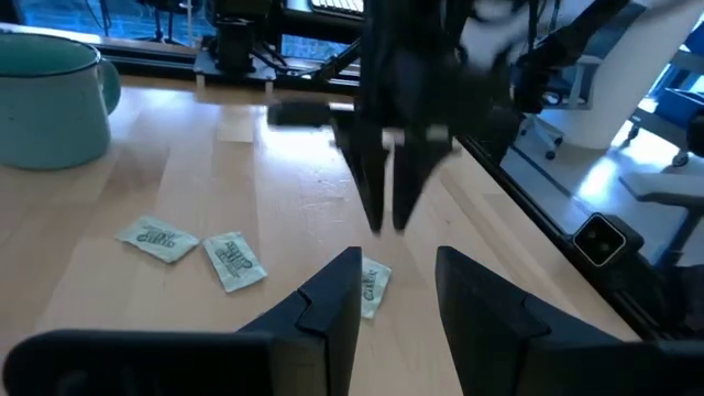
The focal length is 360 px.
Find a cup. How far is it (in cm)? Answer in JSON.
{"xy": [59, 81], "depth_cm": 30.2}
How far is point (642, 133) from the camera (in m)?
3.510
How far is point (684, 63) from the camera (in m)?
2.716
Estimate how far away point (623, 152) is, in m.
3.045
